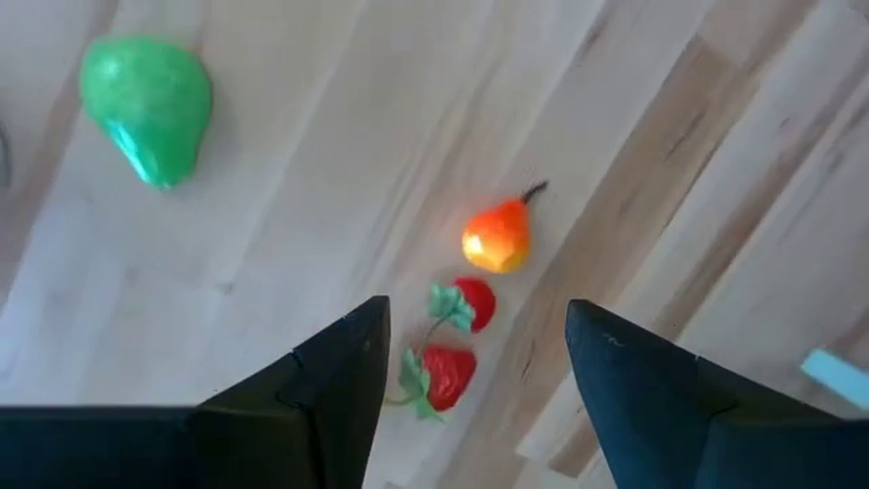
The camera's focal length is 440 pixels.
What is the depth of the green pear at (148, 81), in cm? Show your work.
True size ≈ 5.0 cm
Endpoints: (125, 156), (162, 40)
Size in pixels = √((162 − 125)² + (156 − 40)²) = 122 px
Depth = focal length × true size / size in pixels = 440 × 5.0 / 122 = 18.0 cm
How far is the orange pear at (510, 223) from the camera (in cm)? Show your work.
True size ≈ 2.5 cm
Endpoints: (475, 215), (530, 229)
Size in pixels = √((530 − 475)² + (229 − 215)²) = 57 px
Depth = focal length × true size / size in pixels = 440 × 2.5 / 57 = 19.3 cm
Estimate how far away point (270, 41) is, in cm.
18.9
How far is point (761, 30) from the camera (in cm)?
20.3
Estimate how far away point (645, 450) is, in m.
0.073
